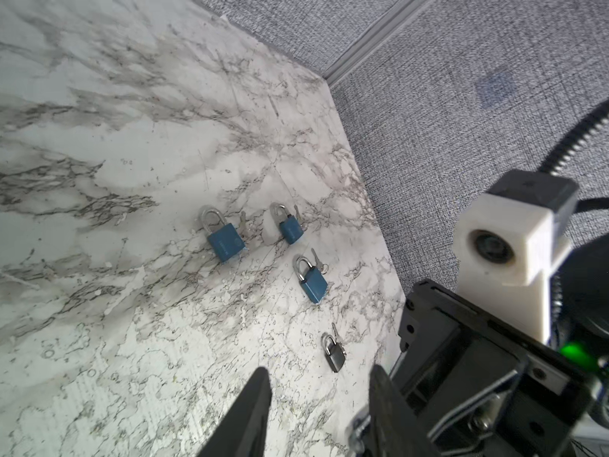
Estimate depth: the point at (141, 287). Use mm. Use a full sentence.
From the viewpoint of this photo, the point at (141, 287) is 250 mm away.

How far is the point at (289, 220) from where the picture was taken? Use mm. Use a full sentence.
The distance between the lens and the point at (289, 220) is 416 mm.

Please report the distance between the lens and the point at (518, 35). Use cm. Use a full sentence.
Looking through the camera, the point at (518, 35) is about 53.8 cm away.

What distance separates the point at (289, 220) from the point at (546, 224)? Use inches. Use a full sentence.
The 3D distance between the point at (289, 220) and the point at (546, 224) comes to 13.4 in.

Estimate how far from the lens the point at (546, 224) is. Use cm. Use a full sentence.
Seen from the camera, the point at (546, 224) lies at a depth of 9.9 cm.

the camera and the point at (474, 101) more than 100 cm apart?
no

